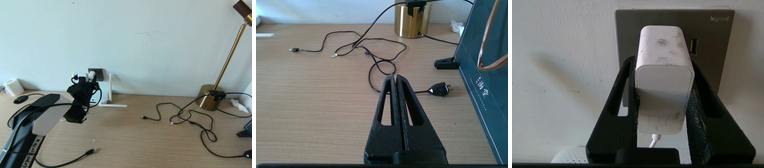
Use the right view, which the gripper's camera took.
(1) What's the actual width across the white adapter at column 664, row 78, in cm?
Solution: 2.9 centimetres, roughly.
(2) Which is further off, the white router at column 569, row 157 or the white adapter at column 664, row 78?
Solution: The white router, by depth.
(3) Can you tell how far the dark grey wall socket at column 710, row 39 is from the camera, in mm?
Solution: Close to 134 millimetres.
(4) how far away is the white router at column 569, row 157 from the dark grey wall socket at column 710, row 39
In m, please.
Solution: Approximately 0.183 metres.
